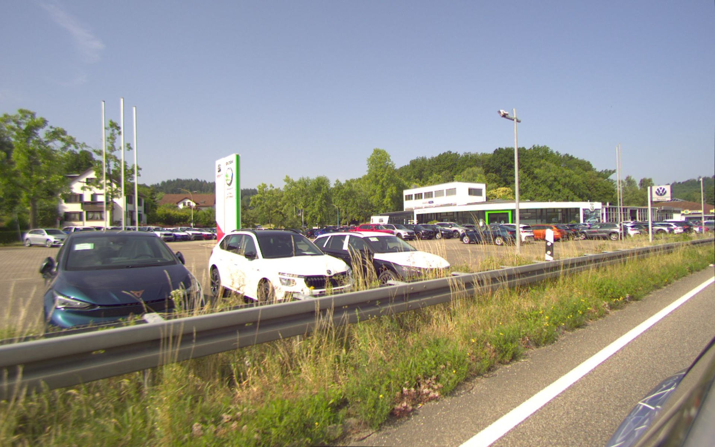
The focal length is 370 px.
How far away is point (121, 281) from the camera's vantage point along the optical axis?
15.2ft

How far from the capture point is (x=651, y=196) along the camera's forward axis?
101 feet

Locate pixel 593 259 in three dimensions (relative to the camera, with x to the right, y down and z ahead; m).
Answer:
(5.14, 0.83, 7.89)

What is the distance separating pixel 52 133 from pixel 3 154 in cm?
375

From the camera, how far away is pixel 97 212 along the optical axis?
58323 millimetres

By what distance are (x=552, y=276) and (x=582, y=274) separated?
49.3 inches

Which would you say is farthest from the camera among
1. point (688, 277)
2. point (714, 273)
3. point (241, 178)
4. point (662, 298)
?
point (241, 178)

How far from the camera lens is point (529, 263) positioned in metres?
5.89

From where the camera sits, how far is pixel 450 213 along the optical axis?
76.2 m

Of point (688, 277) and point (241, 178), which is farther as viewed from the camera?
point (241, 178)

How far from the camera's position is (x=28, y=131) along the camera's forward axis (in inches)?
1255

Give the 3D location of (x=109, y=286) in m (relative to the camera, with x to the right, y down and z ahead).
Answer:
(-2.93, 0.78, 4.45)

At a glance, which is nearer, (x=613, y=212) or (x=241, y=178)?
(x=241, y=178)

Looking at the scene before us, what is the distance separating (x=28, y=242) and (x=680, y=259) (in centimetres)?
4106

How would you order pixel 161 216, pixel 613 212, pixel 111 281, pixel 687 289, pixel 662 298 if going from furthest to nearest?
1. pixel 613 212
2. pixel 161 216
3. pixel 687 289
4. pixel 662 298
5. pixel 111 281

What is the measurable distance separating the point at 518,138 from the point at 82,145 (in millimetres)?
42459

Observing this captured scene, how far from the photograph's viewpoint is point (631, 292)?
6.93 metres

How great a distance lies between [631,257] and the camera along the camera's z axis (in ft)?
29.0

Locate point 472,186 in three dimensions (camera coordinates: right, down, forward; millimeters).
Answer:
(25785, -6812, 79876)

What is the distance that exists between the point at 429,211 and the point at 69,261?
219 feet

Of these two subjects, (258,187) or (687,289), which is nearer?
(687,289)

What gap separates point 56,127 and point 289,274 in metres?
36.8

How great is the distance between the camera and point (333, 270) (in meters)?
6.65
